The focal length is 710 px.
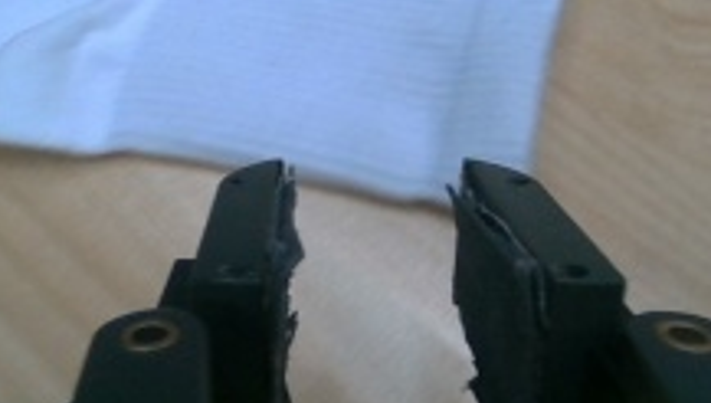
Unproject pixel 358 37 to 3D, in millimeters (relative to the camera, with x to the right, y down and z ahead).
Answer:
(1, -42, 182)

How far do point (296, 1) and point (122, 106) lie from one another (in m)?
0.053

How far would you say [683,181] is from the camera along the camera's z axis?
160 millimetres

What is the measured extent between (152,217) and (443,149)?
0.232 ft

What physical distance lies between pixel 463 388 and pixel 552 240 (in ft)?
0.235

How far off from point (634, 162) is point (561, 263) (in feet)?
0.314

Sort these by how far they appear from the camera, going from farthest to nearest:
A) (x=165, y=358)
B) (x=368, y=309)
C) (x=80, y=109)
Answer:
(x=80, y=109), (x=368, y=309), (x=165, y=358)

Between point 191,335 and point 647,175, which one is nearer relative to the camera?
point 191,335

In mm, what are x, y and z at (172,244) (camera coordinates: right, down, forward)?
(-43, 10, 164)

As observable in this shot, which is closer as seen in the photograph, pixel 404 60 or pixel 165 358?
pixel 165 358

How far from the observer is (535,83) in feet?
0.564

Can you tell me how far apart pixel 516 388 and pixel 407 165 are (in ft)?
0.297

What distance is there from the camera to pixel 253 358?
76 millimetres

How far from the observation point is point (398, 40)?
0.181 metres

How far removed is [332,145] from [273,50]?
0.032m

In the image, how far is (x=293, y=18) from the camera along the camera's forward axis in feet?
0.608

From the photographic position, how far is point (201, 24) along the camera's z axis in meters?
0.186

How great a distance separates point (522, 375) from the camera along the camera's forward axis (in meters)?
0.079

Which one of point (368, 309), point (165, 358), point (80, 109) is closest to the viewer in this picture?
point (165, 358)

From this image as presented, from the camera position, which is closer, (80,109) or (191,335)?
(191,335)

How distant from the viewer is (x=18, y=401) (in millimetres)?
151

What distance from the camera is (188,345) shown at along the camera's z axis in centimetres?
6.7

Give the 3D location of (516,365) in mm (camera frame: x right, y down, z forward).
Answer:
(18, 18, 81)
